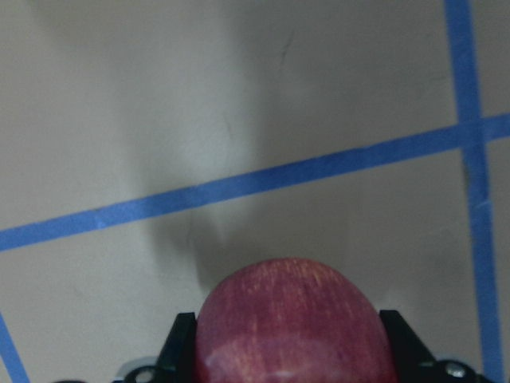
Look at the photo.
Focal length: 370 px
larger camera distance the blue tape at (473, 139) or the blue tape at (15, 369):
the blue tape at (15, 369)
